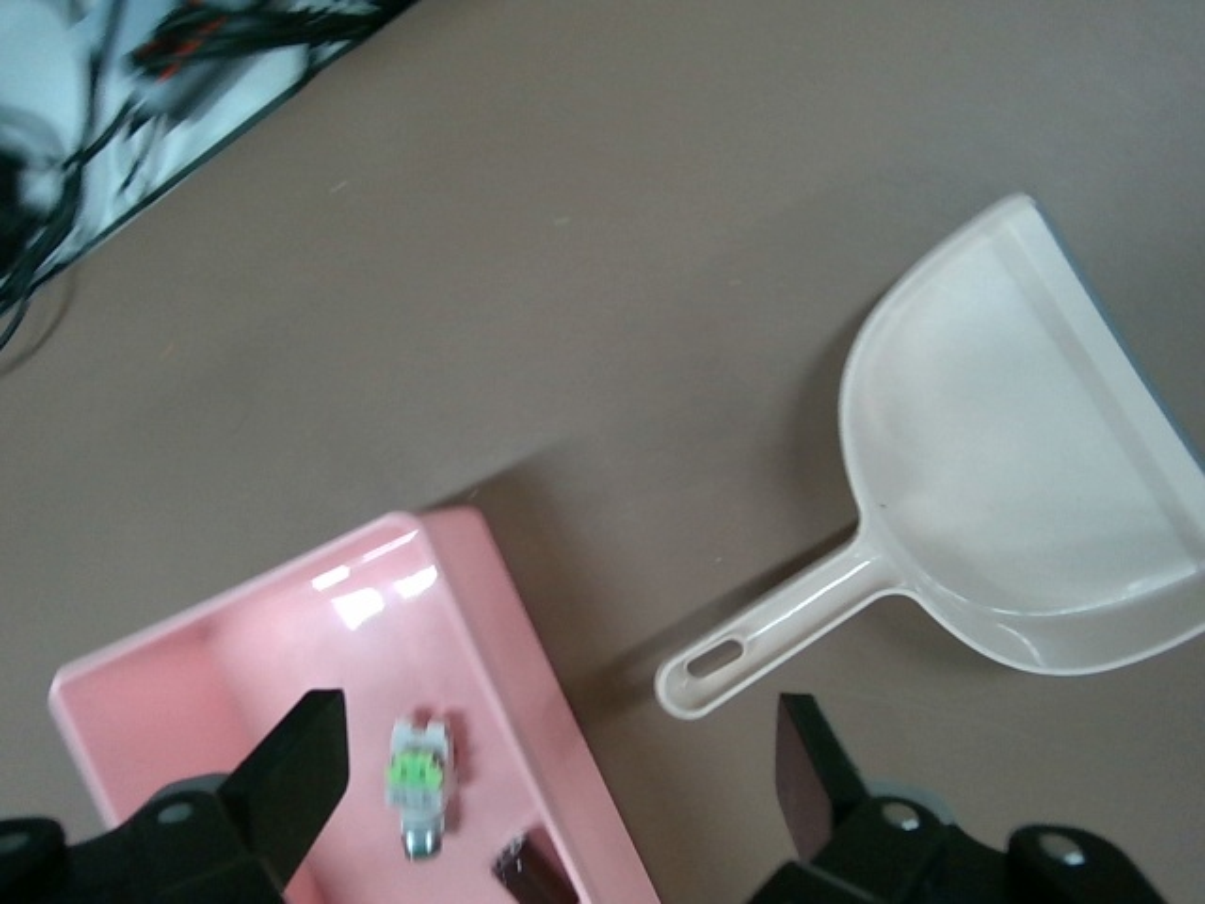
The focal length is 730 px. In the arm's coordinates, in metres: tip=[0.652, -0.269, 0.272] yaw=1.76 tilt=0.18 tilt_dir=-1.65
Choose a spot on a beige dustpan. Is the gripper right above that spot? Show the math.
Beige dustpan: pixel (1028, 490)
Going straight down, the gripper lands at: (672, 546)
Offset right in the picture ~ 0.194 m
Offset up in the picture ~ 0.032 m
Picture right, in the arm's axes = (cos(yaw), sin(yaw)) = (cos(1.76), sin(1.76)) = (-0.188, 0.982)
Picture up, in the arm's axes = (-sin(yaw), cos(yaw)) = (-0.982, -0.188)
Move = offset right * picture right + offset up * picture up = 0.194 * (-0.188, 0.982) + 0.032 * (-0.982, -0.188) = (-0.068, 0.184) m
Goal = tip + move = (0.652, -0.269) + (-0.068, 0.184) = (0.584, -0.085) m
Distance to move = sqrt((-0.068)**2 + 0.184**2) = 0.196 m
Lined up (within 0.02 m)? 0.196 >= 0.02, so no
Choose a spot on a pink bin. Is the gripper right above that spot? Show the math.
Pink bin: pixel (241, 677)
Going straight down, the gripper lands at: (672, 546)
Offset right in the picture ~ -0.289 m
Offset up in the picture ~ -0.091 m
Picture right, in the arm's axes = (cos(yaw), sin(yaw)) = (cos(1.76), sin(1.76)) = (-0.188, 0.982)
Picture up, in the arm's axes = (-sin(yaw), cos(yaw)) = (-0.982, -0.188)
Move = offset right * picture right + offset up * picture up = -0.289 * (-0.188, 0.982) + (-0.091) * (-0.982, -0.188) = (0.144, -0.267) m
Goal = tip + move = (0.652, -0.269) + (0.144, -0.267) = (0.796, -0.536) m
Distance to move = sqrt(0.144**2 + (-0.267)**2) = 0.303 m
Lined up (within 0.02 m)? 0.303 >= 0.02, so no
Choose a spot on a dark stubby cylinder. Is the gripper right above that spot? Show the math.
Dark stubby cylinder: pixel (531, 871)
Going straight down, the gripper lands at: (672, 546)
Offset right in the picture ~ -0.087 m
Offset up in the picture ~ -0.198 m
Picture right, in the arm's axes = (cos(yaw), sin(yaw)) = (cos(1.76), sin(1.76)) = (-0.188, 0.982)
Picture up, in the arm's axes = (-sin(yaw), cos(yaw)) = (-0.982, -0.188)
Move = offset right * picture right + offset up * picture up = -0.087 * (-0.188, 0.982) + (-0.198) * (-0.982, -0.188) = (0.211, -0.048) m
Goal = tip + move = (0.652, -0.269) + (0.211, -0.048) = (0.863, -0.317) m
Distance to move = sqrt(0.211**2 + (-0.048)**2) = 0.216 m
Lined up (within 0.02 m)? 0.216 >= 0.02, so no
